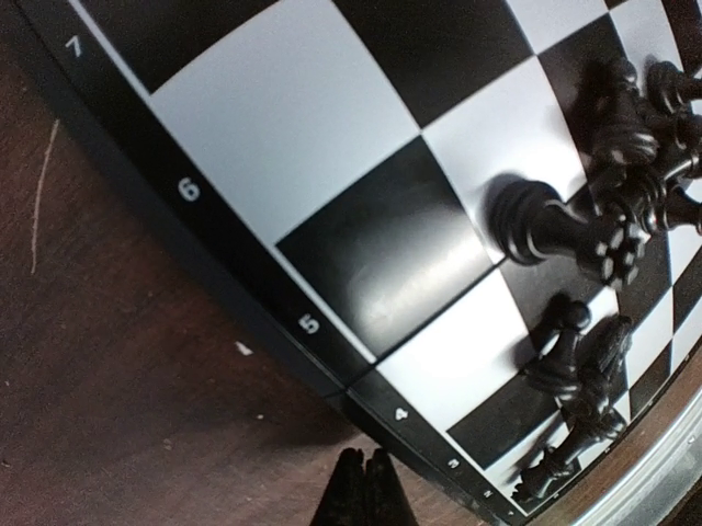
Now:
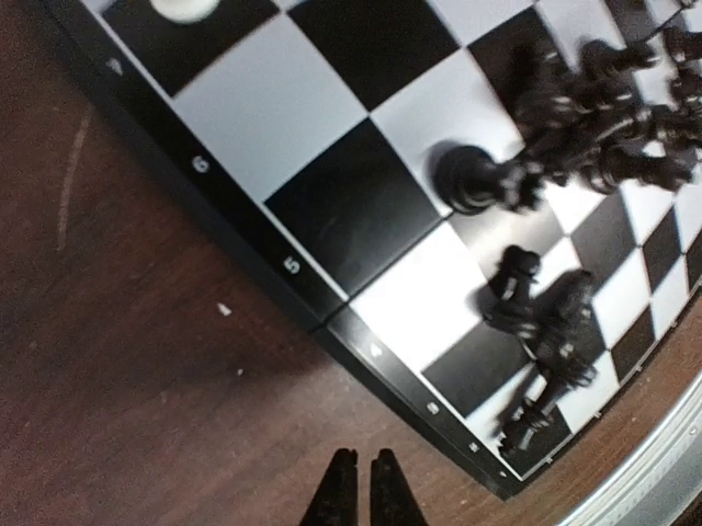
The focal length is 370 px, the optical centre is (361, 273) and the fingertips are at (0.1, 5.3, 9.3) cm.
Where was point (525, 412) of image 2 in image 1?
[544, 458]
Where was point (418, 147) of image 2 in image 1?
[475, 178]
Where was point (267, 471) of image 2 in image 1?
[284, 513]
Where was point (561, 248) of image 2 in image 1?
[604, 293]
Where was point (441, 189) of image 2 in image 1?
[498, 231]
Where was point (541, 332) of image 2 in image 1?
[581, 390]
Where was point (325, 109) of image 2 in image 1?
[366, 121]
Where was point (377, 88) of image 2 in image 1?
[433, 99]
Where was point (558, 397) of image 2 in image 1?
[583, 448]
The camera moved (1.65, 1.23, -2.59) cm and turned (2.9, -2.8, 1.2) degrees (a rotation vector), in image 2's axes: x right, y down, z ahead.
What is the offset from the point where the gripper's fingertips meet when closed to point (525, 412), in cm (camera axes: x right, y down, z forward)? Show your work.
Match in image 1: (544, 458)
Lens distortion: too large to triangulate
Depth by eye ≈ 12.2 cm
Right of the camera ≈ 6.1 cm
Down from the camera ≈ 5.1 cm
Offset = (right, down, depth) - fingertips = (6.1, 5.1, 12.2) - (0.1, 5.3, 9.3) = (6.0, -0.2, 2.9) cm
Between the fingers? no
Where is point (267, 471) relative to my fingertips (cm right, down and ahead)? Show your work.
Match in image 1: (284, 513)
Lens distortion: too large to triangulate
Depth by eye ≈ 12.7 cm
Right of the camera ≈ -3.7 cm
Down from the camera ≈ 7.7 cm
Offset = (right, down, depth) - fingertips = (-3.7, 7.7, 12.7) - (0.1, 5.3, 9.3) = (-3.8, 2.4, 3.4) cm
Between the fingers? no
